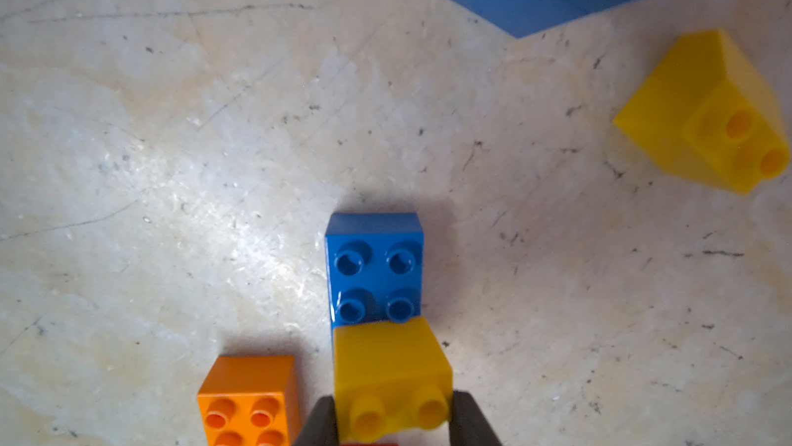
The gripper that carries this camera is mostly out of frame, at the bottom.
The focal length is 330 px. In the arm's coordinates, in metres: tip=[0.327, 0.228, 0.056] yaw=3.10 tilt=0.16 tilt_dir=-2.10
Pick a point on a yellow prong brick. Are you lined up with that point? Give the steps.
Yellow prong brick: at (391, 363)
Where the gripper would land: (393, 422)
Gap right in the picture ≈ -0.001 m
Gap up in the picture ≈ 0.016 m
Picture right, in the arm's axes = (cos(yaw), sin(yaw)) = (cos(3.10), sin(3.10)) = (-0.999, 0.042)
Picture up, in the arm's axes = (-sin(yaw), cos(yaw)) = (-0.042, -0.999)
Move = gap right · picture right + gap up · picture up = -0.001 · (-0.999, 0.042) + 0.016 · (-0.042, -0.999) = (0.000, -0.016) m
Goal = tip + move = (0.327, 0.228) + (0.000, -0.016) = (0.327, 0.212) m
Distance to move = √(0.000² + (-0.016)²) = 0.016 m
Lined up (within 0.02 m)? 0.016 < 0.02, so yes
